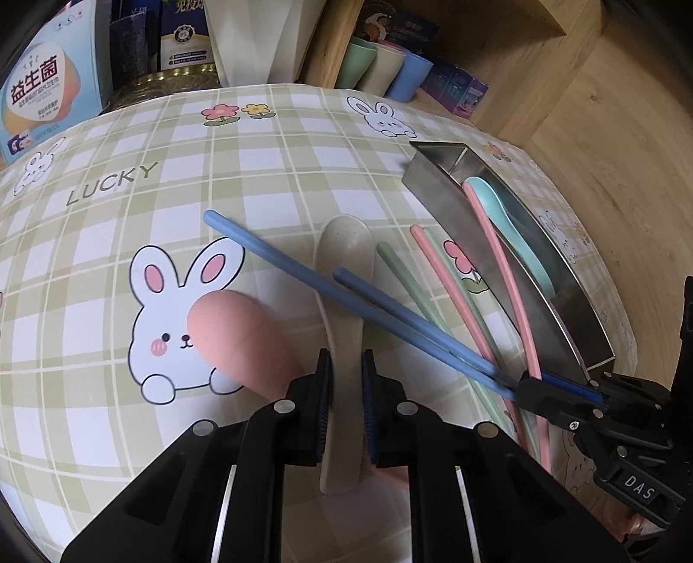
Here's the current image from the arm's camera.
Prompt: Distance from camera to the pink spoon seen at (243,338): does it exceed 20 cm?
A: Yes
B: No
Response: B

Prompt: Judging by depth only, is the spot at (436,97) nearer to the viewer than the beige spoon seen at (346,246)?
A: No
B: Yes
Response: A

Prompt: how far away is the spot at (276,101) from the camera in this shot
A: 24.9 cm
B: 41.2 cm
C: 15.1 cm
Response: A

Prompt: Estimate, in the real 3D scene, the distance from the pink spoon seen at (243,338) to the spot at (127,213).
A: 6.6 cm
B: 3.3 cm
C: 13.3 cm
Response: C

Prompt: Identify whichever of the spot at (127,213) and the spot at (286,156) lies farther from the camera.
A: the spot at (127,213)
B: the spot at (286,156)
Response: B

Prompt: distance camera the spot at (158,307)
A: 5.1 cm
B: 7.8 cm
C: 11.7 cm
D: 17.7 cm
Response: C

